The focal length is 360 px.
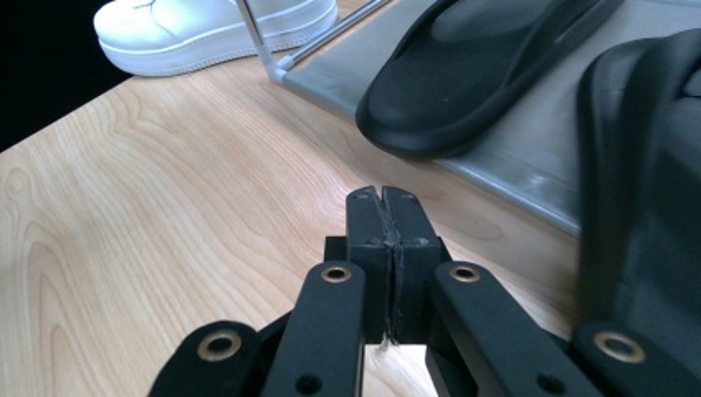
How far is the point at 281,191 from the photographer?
0.821 feet

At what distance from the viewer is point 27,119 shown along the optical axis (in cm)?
40.4

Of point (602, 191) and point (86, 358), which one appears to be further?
point (86, 358)

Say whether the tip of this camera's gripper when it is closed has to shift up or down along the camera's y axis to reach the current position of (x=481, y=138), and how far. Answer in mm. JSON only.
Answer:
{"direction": "up", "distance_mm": 45}

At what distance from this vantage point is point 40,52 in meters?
0.403

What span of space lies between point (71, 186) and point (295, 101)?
205 millimetres

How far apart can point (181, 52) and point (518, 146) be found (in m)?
0.338

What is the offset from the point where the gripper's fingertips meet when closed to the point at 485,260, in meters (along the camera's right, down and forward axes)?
(0.062, 0.026, 0.076)

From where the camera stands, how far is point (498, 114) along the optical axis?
20.8cm

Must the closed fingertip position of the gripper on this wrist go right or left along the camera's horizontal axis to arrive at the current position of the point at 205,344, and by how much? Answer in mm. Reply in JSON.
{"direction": "left", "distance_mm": 31}

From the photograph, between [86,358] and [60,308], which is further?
[60,308]

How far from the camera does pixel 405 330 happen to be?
78 mm

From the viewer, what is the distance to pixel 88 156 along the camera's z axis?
330 millimetres

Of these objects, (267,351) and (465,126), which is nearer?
(267,351)

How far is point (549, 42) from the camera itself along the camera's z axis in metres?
0.226

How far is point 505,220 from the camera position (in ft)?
0.655

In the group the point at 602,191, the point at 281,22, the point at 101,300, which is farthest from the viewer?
the point at 281,22

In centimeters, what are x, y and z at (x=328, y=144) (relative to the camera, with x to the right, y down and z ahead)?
(-1.6, -4.0, 26.9)

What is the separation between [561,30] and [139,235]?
31.8 cm

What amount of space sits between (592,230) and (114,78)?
50.7 centimetres

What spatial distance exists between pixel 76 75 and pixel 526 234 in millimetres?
504

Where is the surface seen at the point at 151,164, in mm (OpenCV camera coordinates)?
(-167, -28, 301)

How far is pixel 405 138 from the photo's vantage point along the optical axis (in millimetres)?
208

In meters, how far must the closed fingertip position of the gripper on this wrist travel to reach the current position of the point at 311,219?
0.122

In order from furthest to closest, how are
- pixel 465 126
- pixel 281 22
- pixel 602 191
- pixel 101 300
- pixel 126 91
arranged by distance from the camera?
pixel 126 91 > pixel 281 22 > pixel 101 300 > pixel 465 126 > pixel 602 191

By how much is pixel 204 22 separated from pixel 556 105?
32.4 cm

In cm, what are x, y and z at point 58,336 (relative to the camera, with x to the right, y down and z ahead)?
(-17.6, 8.4, 21.6)
